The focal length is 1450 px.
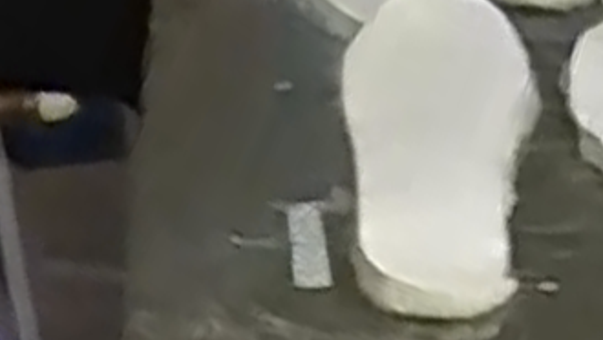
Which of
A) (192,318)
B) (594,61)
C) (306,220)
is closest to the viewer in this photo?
(192,318)

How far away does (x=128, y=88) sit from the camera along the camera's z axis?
1068mm

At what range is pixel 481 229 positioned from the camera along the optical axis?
2.050 feet

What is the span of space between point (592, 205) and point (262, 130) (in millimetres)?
175

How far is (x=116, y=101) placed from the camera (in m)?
1.084

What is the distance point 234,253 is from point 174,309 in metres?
0.044

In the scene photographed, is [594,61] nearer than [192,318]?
No

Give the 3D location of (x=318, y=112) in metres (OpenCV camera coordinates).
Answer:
(0.009, -0.028, 0.712)

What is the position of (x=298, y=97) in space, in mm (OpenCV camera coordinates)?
(-1, -36, 733)

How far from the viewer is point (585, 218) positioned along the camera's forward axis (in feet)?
2.102

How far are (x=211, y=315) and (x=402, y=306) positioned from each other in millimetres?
77

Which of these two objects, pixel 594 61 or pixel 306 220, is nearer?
pixel 306 220

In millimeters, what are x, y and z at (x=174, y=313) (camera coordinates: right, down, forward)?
(-50, 57, 587)

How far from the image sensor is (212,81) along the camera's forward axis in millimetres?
764

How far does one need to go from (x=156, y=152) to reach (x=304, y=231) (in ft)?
0.346

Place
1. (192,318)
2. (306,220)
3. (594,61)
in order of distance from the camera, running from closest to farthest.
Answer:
1. (192,318)
2. (306,220)
3. (594,61)

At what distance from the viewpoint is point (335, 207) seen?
25.72 inches

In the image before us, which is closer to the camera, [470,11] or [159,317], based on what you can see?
[159,317]

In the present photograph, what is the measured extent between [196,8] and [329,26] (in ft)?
0.252

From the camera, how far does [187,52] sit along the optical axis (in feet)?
2.558

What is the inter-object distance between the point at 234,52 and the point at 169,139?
83 millimetres

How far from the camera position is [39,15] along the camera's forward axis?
42.78 inches

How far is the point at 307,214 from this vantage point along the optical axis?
0.652m
